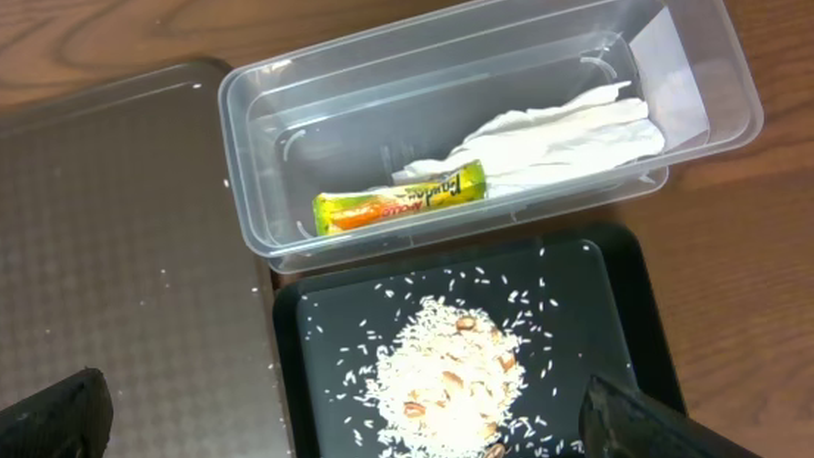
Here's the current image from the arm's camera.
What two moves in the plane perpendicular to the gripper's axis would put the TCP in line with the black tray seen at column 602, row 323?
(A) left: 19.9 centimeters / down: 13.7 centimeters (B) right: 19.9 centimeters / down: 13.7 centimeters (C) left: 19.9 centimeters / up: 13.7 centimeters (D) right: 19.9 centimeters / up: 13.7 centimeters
B
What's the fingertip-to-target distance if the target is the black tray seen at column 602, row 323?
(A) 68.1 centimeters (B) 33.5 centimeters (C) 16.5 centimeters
B
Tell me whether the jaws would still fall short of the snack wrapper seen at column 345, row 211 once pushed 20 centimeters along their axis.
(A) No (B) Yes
B
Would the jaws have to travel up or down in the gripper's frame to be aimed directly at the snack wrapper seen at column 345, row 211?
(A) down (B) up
A
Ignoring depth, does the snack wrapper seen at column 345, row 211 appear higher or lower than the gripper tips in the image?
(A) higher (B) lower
A
